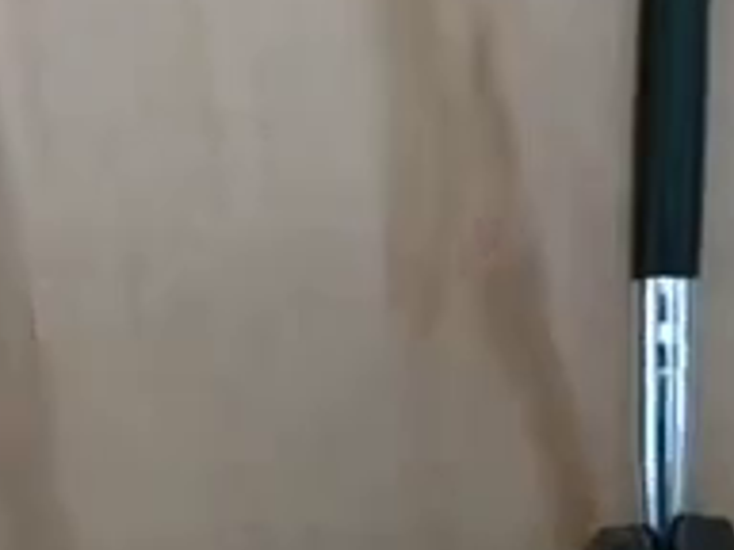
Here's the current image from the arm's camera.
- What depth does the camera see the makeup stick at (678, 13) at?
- Somewhere near 104 mm.
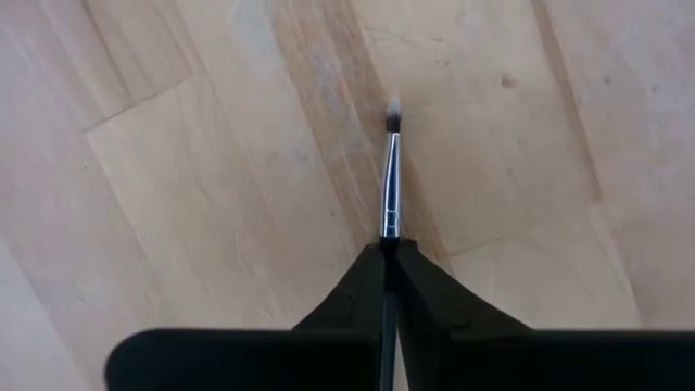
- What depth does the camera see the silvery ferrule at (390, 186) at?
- Somewhere near 78 mm.
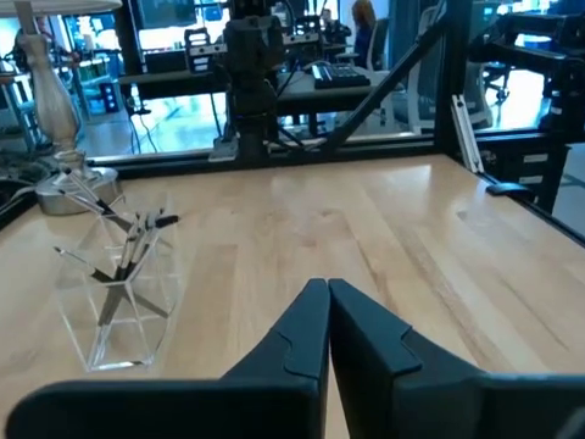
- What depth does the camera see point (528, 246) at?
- Somewhere near 427 mm.
